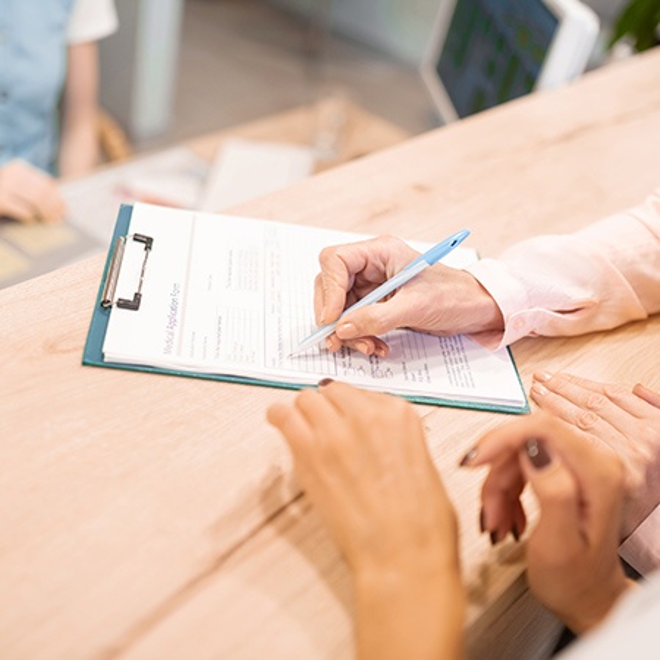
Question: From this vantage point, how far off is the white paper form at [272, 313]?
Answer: About 79 centimeters from the camera.

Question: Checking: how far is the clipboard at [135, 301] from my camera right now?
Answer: 77 centimeters, roughly.

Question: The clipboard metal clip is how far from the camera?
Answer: Depth: 79 centimeters.

